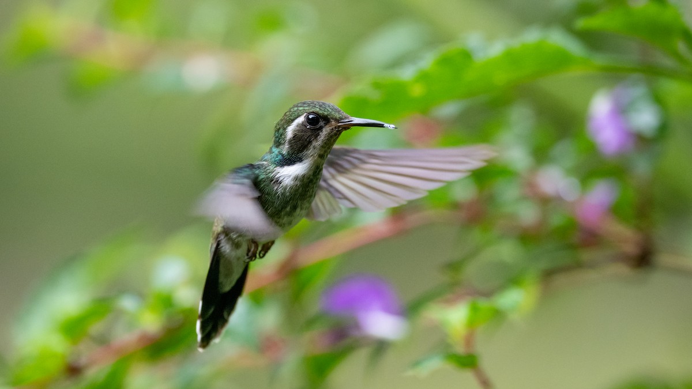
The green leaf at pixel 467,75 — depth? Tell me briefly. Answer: Estimated at 32.1 cm.
